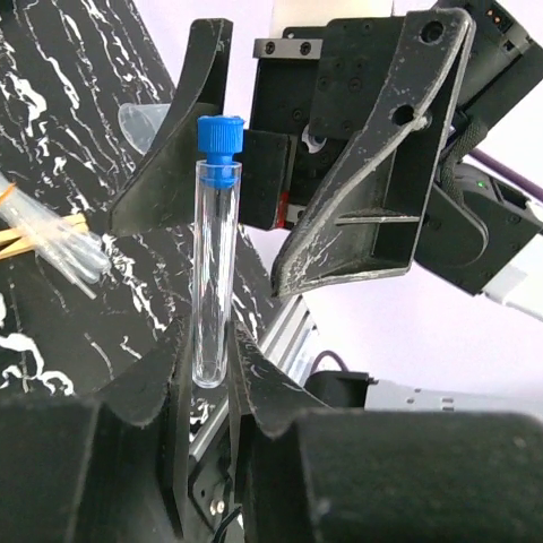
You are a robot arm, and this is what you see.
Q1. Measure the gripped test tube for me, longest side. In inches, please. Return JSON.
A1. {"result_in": 3.3}

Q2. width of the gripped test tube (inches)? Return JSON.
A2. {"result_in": 0.5}

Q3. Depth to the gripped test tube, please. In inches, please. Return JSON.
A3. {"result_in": 4.6}

